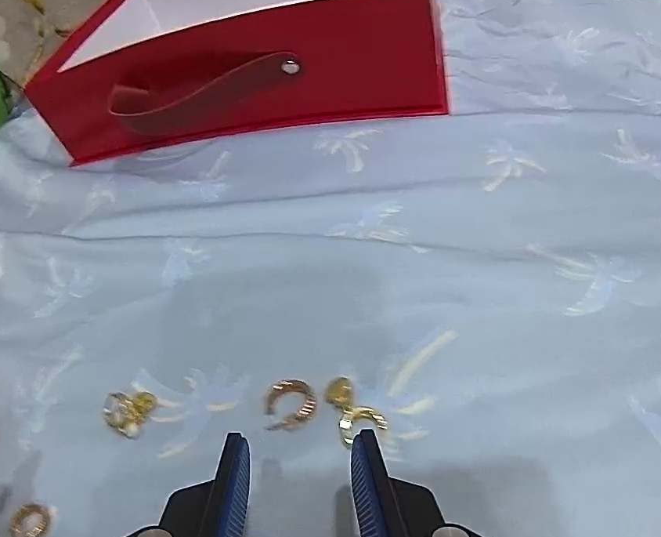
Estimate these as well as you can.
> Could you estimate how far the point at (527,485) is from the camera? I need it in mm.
It's roughly 129 mm from the lens.
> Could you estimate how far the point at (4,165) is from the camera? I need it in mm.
It's roughly 427 mm from the lens.
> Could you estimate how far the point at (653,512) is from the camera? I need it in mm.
It's roughly 110 mm from the lens.
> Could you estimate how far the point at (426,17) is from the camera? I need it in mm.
It's roughly 259 mm from the lens.
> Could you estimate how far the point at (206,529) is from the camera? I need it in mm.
It's roughly 79 mm from the lens.
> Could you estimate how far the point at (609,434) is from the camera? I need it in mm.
It's roughly 134 mm from the lens.
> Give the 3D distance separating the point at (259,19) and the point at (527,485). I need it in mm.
Straight line: 283 mm.
